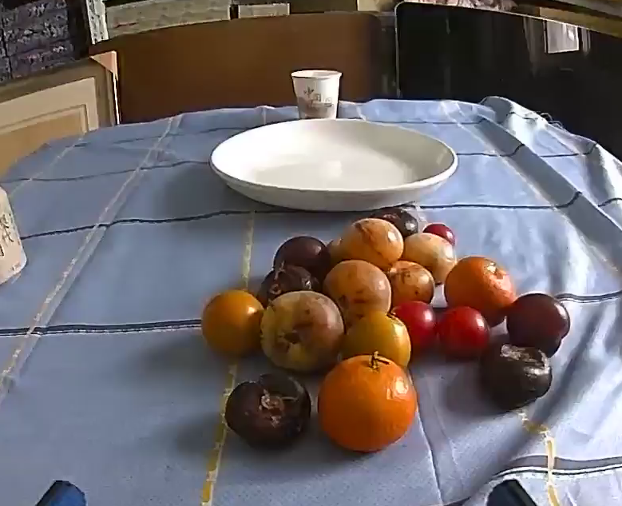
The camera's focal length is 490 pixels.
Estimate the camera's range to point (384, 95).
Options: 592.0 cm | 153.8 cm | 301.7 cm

153.8 cm

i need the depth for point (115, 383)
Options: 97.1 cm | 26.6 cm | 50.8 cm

26.6 cm

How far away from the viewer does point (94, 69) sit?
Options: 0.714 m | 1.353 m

1.353 m

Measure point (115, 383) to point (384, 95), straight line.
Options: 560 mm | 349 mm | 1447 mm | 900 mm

1447 mm

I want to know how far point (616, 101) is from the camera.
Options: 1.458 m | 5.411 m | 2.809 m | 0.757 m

1.458 m

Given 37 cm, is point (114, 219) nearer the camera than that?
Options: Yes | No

No

